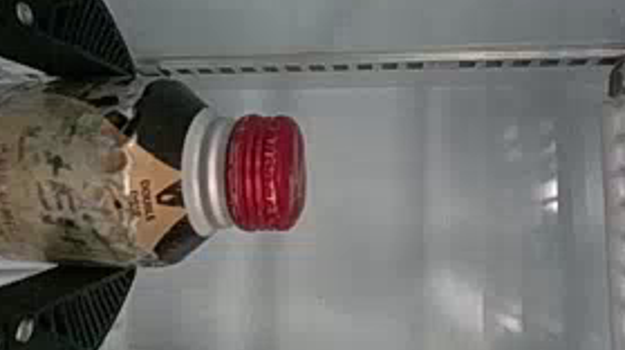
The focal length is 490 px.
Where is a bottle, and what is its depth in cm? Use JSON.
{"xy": [95, 171], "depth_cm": 13.6}
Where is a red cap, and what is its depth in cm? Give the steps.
Location: (267, 146)
Edge pixels: (266, 117), (266, 229)
Apparent span = 229 - 117 = 112 px
True span ~ 3.3 cm
Distance = focal length * true span / apparent span = 490 * 3.3 / 112 = 14.4 cm
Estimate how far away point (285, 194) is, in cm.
13.6
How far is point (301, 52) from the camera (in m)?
0.279
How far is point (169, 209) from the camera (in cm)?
13.8
